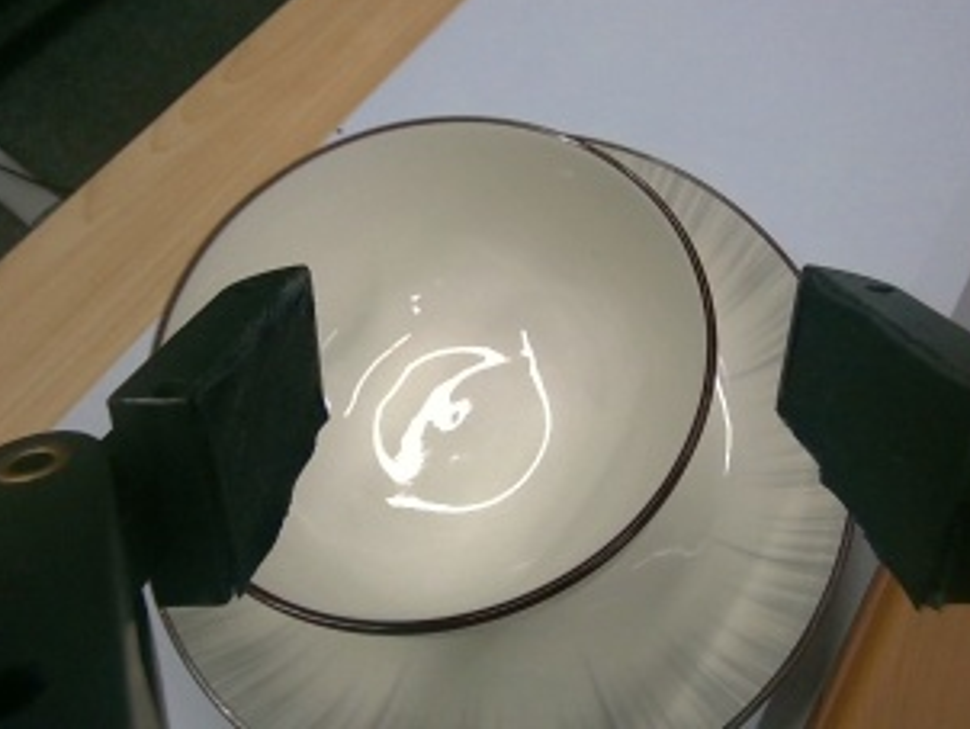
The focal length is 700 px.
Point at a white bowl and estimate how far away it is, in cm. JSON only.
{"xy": [432, 473], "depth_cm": 19.9}
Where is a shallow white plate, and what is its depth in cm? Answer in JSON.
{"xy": [663, 643], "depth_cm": 16.5}
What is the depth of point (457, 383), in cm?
21.0
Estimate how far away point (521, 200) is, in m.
0.18
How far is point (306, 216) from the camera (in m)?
0.17
